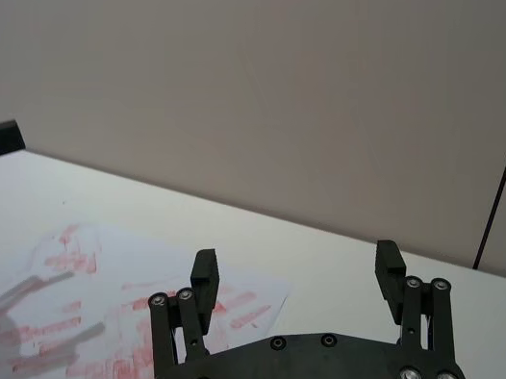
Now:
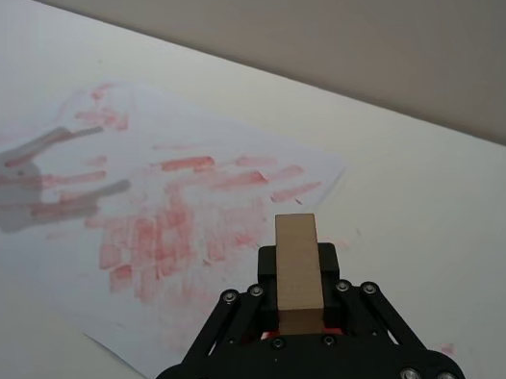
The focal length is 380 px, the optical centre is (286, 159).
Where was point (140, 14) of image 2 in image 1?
[101, 155]
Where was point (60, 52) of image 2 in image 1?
[24, 196]
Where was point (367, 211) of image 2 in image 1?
[311, 327]
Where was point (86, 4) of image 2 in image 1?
[46, 146]
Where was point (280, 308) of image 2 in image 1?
out of view
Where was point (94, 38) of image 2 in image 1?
[56, 179]
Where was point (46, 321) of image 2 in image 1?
out of view
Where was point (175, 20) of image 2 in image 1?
[133, 161]
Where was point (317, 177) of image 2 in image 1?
[268, 300]
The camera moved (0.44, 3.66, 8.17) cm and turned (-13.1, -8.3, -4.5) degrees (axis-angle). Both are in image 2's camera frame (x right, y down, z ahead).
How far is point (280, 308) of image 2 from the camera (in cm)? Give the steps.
Same point in image 1: out of view, so can't triangulate
Estimated depth: about 13.8 cm
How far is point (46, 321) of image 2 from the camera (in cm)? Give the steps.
Same point in image 1: out of view, so can't triangulate
Estimated depth: about 20.7 cm
